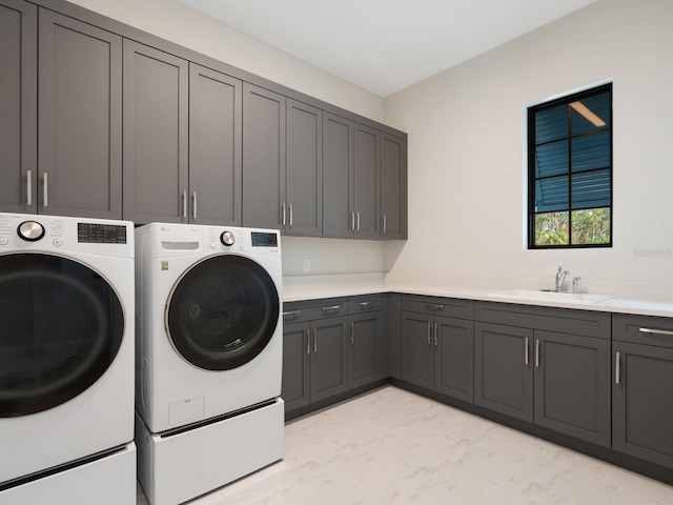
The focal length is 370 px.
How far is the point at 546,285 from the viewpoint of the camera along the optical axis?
9.25ft

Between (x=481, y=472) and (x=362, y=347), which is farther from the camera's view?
(x=362, y=347)

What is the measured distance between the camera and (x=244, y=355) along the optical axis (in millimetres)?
1944

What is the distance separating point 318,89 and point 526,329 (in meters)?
2.67

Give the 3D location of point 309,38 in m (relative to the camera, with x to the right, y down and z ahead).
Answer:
(-0.22, -1.72, 3.00)

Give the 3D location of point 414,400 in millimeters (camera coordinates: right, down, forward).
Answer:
(624, 1177, 2973)

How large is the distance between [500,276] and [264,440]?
2200mm

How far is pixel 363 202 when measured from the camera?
3.37 metres

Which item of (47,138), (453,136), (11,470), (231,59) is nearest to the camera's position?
(11,470)

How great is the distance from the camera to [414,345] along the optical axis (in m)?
3.06

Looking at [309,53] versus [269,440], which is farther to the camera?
[309,53]

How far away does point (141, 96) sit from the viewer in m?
2.09

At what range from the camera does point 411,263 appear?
3.79m

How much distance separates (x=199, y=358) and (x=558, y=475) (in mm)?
1954

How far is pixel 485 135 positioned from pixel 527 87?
1.48 feet

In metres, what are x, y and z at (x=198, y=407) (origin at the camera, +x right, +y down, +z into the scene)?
(-0.66, 0.75, 1.79)

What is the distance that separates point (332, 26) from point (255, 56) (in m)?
0.68

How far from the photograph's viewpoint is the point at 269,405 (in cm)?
207

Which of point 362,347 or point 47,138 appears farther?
point 362,347

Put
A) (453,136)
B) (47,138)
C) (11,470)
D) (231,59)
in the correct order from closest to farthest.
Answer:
(11,470), (47,138), (231,59), (453,136)

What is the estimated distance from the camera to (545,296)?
2652 millimetres

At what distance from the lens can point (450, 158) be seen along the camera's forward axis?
344 centimetres

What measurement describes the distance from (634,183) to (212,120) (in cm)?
275
